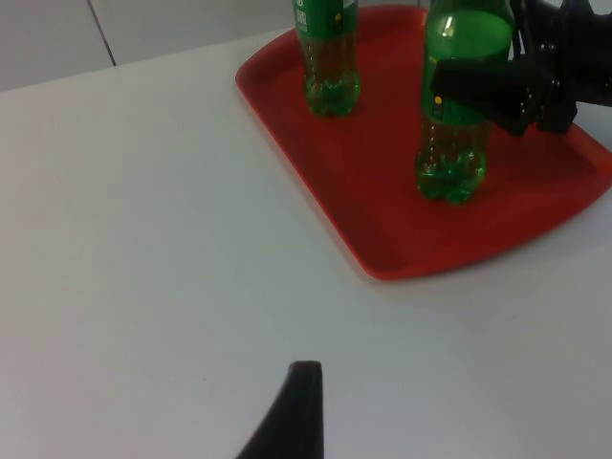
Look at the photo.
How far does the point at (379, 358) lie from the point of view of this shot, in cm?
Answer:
44
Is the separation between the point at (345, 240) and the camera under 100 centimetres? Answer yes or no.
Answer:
yes
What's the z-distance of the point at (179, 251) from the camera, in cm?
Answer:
53
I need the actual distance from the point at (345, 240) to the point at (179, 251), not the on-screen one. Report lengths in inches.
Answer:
6
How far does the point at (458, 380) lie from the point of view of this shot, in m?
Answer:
0.43
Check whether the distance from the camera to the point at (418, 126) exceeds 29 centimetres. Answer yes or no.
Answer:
yes
